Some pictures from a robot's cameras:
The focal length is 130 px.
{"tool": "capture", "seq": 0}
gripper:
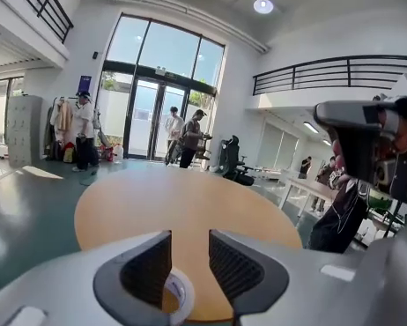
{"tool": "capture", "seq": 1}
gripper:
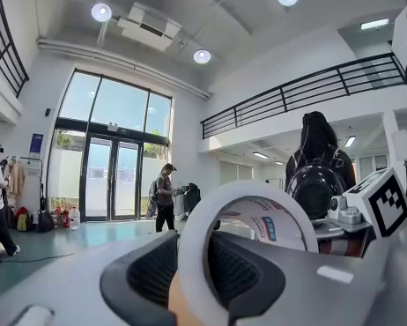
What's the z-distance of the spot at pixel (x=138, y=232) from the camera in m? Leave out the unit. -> 2.51
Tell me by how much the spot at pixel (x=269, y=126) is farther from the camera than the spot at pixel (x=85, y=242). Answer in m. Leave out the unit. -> 1.60
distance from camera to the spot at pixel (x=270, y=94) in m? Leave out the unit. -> 3.19
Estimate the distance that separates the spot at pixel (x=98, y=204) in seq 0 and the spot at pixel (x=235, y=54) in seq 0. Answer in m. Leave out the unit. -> 5.15
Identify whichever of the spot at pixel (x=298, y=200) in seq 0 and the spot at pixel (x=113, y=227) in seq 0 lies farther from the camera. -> spot at pixel (x=298, y=200) in seq 0
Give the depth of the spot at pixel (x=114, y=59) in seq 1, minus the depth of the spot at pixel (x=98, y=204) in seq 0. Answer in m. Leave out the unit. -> 2.32
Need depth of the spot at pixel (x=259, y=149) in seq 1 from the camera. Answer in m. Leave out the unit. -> 4.68
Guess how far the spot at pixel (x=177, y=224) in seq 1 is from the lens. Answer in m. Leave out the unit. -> 3.37
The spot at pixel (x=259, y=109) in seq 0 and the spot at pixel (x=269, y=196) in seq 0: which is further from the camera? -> spot at pixel (x=259, y=109) in seq 0
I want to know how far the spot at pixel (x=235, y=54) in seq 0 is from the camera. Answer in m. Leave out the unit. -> 3.67
